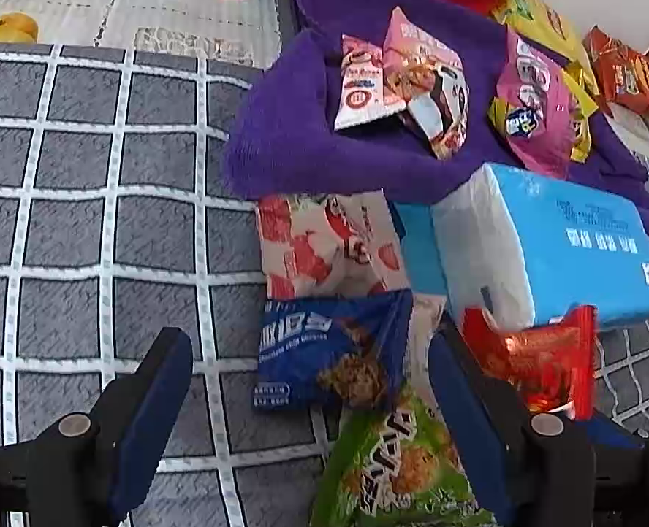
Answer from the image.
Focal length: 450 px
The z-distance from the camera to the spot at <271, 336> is 0.18m.
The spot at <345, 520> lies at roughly 0.15m from the camera.
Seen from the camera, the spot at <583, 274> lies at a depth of 0.20m.
